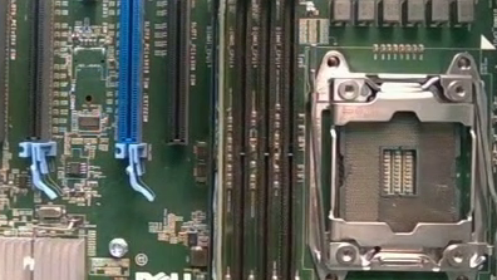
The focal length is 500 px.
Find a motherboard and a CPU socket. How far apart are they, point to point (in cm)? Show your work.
Motherboard: pixel (118, 93), depth ≈ 21.3 cm
CPU socket: pixel (400, 168), depth ≈ 21.2 cm
Difference in the image plane ≈ 12.6 cm
Depth difference = 21.3 - 21.2 = 0.1 cm
Straight-line distance = sqrt(difference in the image plane^2 + depth difference^2) = sqrt(12.6^2 + 0.1^2) = 12.6 cm
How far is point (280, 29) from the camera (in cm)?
21.6
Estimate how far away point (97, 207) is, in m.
0.22
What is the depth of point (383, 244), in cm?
20.9
